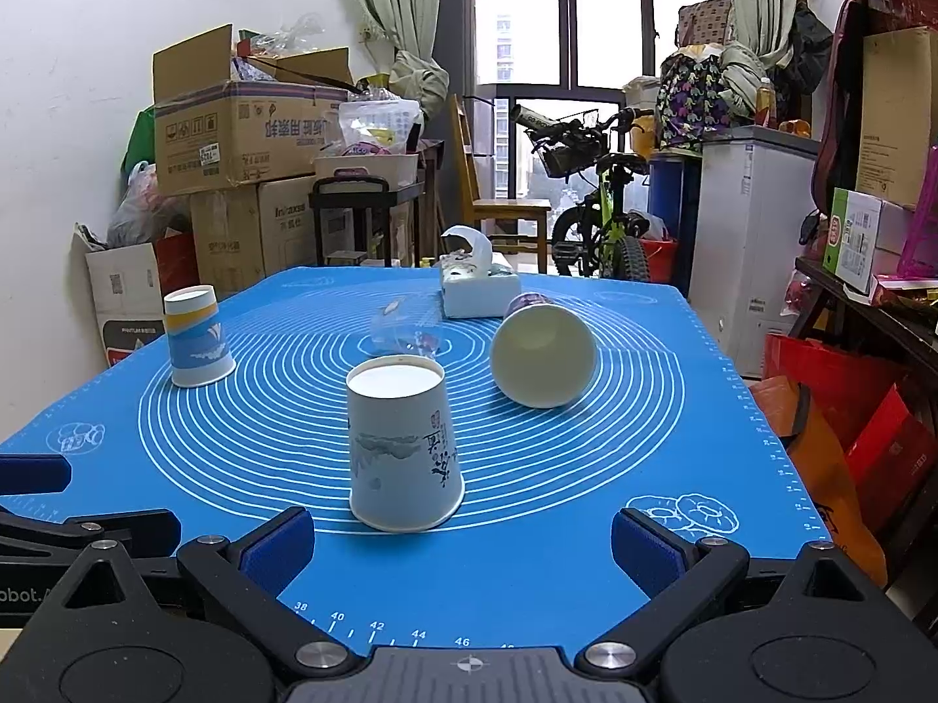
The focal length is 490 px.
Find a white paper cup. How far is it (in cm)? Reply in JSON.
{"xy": [407, 482], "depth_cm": 24.5}
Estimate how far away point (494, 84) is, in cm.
254.1
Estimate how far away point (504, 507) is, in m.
0.274
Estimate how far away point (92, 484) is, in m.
0.273
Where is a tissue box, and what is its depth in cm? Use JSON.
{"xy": [469, 296], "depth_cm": 54.7}
